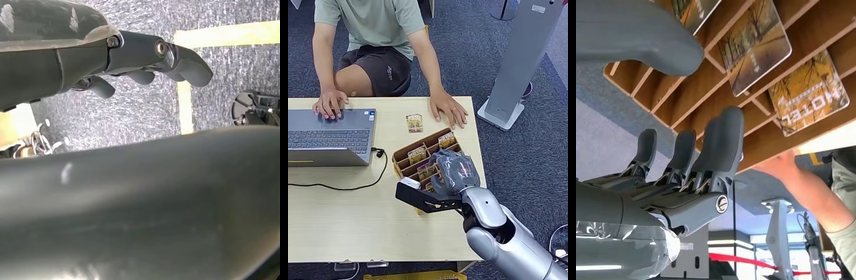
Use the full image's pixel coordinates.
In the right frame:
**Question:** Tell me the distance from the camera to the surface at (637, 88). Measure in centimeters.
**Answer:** I'd say 23.5 cm.

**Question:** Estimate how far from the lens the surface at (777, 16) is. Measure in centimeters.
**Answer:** About 16.4 cm.

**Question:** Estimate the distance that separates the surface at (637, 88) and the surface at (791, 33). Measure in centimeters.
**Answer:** The distance is about 13.7 cm.

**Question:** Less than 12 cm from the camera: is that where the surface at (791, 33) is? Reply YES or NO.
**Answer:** NO

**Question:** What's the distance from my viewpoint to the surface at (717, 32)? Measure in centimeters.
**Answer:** That's 17.8 cm.

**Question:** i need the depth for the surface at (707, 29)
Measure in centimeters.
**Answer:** 19.1 cm from the camera.

